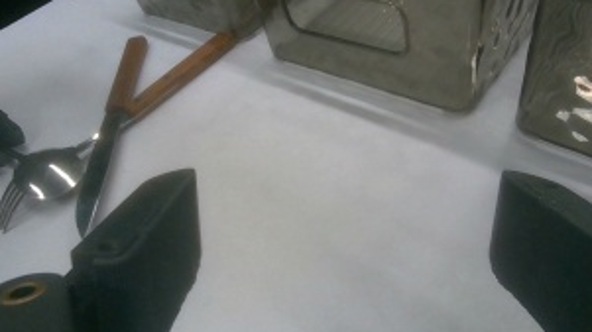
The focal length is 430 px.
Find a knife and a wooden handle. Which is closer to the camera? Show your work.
Knife: at (124, 110), depth ≈ 29.4 cm
Wooden handle: at (221, 42), depth ≈ 32.5 cm
Depths: 29.4 < 32.5
Closer: knife
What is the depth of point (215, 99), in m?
0.293
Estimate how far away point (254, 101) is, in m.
0.282
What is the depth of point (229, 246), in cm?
21.1
